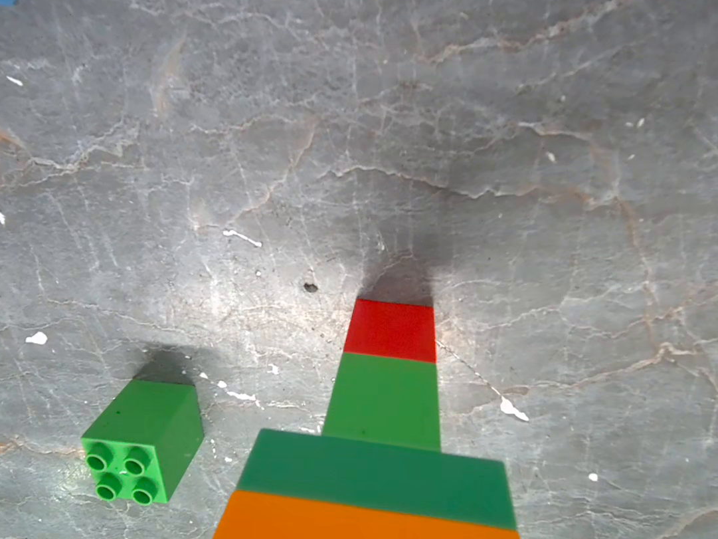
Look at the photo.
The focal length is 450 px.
* **required jaw opening for the green cube:** 49 mm
* **the green cube distance from viewpoint:** 181 mm
